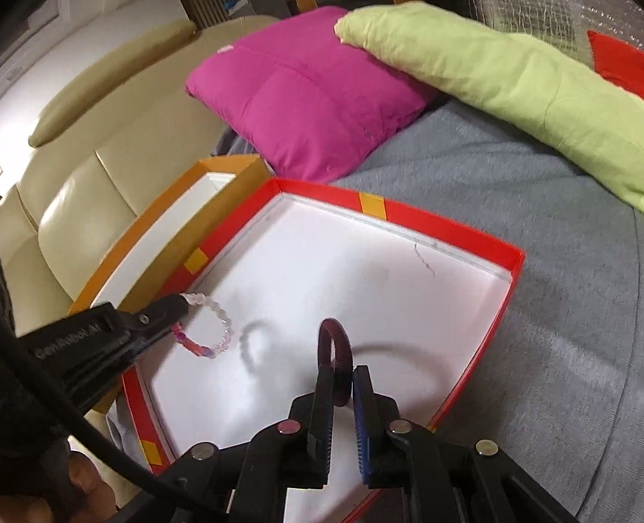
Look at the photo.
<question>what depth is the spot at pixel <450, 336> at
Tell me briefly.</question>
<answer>About 14.7 cm from the camera.</answer>
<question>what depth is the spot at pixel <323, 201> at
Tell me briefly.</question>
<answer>About 27.0 cm from the camera.</answer>
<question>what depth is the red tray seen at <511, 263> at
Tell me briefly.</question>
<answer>About 14.5 cm from the camera.</answer>
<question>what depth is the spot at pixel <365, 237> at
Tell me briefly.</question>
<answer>About 22.7 cm from the camera.</answer>
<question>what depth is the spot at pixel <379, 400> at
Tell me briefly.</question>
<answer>About 8.7 cm from the camera.</answer>
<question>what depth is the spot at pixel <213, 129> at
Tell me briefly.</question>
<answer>About 46.4 cm from the camera.</answer>
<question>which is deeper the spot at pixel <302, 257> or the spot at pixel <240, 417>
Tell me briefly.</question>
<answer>The spot at pixel <302, 257> is farther.</answer>
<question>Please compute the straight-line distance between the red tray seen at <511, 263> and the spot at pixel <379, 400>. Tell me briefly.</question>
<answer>Best guess: 12.4 cm.</answer>
